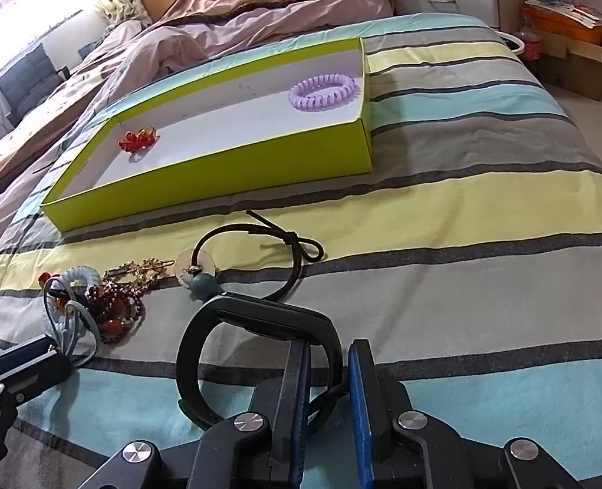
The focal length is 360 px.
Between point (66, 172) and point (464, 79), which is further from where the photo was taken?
point (66, 172)

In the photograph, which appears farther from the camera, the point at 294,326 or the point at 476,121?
the point at 476,121

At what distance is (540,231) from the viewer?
0.138 metres

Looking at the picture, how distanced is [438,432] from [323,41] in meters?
0.416

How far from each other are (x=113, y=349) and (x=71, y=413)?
45 millimetres

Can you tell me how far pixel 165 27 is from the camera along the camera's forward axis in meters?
0.771

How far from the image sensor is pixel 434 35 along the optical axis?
31.3 centimetres

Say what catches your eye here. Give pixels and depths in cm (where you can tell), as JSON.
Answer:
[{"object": "black band", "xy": [257, 324]}, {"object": "striped bedspread", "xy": [476, 194], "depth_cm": 16.3}]

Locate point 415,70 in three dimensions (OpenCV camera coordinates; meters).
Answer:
(0.093, -0.145, 0.265)

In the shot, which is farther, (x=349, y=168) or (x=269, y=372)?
(x=349, y=168)

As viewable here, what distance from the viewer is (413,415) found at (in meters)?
0.076

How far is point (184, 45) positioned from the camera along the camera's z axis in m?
0.786

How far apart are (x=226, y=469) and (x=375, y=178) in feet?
0.540

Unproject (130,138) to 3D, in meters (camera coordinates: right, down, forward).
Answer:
(-0.165, -0.102, 0.312)

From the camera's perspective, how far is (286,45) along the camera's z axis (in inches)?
15.75

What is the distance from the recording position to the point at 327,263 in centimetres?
16.5

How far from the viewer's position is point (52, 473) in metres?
0.128

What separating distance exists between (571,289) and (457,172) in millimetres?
87
